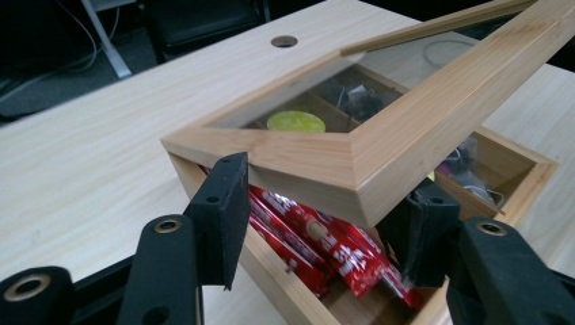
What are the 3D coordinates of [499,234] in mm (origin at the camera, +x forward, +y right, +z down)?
(65, 47, 16)

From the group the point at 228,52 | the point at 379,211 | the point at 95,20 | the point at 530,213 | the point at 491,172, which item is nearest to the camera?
the point at 379,211

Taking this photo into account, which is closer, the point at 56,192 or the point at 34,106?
the point at 56,192

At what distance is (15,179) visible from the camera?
33.6 centimetres

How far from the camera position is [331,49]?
20.22 inches

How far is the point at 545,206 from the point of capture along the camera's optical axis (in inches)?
11.43

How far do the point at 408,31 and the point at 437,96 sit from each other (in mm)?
215

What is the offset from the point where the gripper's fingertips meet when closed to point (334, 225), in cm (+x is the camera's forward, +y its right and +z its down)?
(8.4, 2.2, 3.5)

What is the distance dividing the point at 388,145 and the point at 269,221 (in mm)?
141

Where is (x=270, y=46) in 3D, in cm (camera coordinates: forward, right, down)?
(52.7, -3.1, -20.8)

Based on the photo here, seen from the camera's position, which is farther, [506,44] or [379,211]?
[506,44]

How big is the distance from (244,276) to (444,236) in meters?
0.210

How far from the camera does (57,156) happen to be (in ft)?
1.180

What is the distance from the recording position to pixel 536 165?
229mm

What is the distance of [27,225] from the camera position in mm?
295

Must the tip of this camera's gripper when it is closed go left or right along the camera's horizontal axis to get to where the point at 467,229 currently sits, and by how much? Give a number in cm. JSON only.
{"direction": "right", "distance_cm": 3.2}

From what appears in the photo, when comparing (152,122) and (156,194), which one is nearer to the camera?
(156,194)

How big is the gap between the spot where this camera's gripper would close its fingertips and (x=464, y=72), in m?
0.079

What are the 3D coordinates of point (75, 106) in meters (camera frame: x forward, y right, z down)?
(0.427, -0.311, -0.083)

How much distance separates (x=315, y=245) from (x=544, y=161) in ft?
0.646

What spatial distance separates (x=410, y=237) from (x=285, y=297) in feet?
0.413

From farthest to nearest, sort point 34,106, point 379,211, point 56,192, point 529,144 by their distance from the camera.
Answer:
point 34,106
point 529,144
point 56,192
point 379,211

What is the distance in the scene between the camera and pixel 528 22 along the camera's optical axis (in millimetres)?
161

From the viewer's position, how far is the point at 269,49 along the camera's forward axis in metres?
0.522

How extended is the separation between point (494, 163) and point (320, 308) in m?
0.207

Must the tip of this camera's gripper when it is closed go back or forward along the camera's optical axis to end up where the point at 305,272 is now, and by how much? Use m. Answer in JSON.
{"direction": "forward", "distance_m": 0.085}

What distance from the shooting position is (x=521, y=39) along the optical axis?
13.4 centimetres
